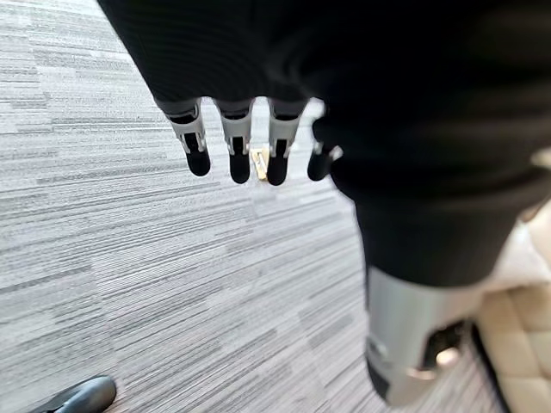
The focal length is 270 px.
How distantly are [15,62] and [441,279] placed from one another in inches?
32.74

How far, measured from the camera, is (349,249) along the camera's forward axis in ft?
3.145

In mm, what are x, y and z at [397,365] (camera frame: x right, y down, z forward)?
(32, 40, 75)

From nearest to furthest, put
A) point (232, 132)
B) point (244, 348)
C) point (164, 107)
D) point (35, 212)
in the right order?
point (164, 107), point (232, 132), point (35, 212), point (244, 348)

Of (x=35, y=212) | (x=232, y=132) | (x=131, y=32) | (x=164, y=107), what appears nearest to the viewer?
(x=131, y=32)

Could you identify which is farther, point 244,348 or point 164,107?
point 244,348

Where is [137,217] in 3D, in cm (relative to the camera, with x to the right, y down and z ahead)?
(-31.4, -0.9, 59.4)

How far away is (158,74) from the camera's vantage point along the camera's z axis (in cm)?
6.7

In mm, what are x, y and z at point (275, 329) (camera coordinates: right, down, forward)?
(-12, 280, 700)

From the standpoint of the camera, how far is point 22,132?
1.715 ft

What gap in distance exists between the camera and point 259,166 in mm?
839

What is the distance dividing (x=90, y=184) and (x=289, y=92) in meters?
0.628

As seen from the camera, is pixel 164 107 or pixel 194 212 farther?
pixel 194 212

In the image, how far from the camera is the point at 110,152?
0.600 meters

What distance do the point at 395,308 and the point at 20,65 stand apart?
82.0cm

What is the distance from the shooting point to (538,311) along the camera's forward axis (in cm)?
102.4

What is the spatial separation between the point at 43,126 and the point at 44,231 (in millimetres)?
218

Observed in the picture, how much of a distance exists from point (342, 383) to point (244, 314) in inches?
14.30

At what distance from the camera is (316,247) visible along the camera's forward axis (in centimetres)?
87.1

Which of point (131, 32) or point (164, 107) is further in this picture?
point (164, 107)

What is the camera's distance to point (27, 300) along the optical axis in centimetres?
45.6

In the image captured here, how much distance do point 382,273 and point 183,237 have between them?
625mm

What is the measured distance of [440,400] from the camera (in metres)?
0.985
